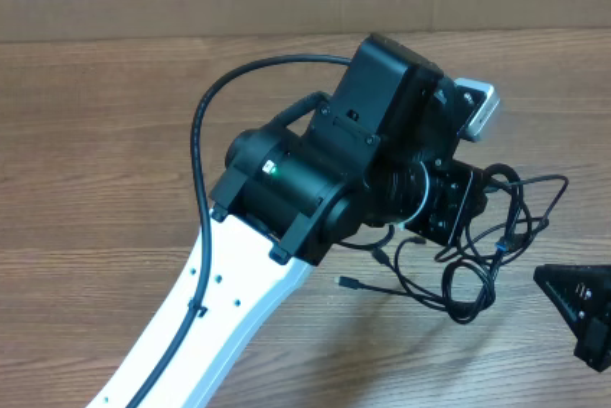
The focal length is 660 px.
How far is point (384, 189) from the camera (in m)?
0.47
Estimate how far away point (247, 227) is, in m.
0.39
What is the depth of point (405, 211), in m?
0.50
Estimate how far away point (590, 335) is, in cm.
55.8
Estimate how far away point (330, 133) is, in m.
0.43
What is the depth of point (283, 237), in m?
0.38
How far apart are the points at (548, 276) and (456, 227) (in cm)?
13.7
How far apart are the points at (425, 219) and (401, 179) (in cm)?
5.5
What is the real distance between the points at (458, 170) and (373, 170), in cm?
8.3
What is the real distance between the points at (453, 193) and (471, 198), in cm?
1.6
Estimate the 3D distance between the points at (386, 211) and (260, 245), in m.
0.13
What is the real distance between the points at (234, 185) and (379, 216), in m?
0.14
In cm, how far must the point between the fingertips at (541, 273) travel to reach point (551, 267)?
1.2
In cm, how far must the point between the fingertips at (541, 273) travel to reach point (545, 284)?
1.3
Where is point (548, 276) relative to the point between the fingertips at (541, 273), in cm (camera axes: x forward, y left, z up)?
-1.3, -0.3, -0.2
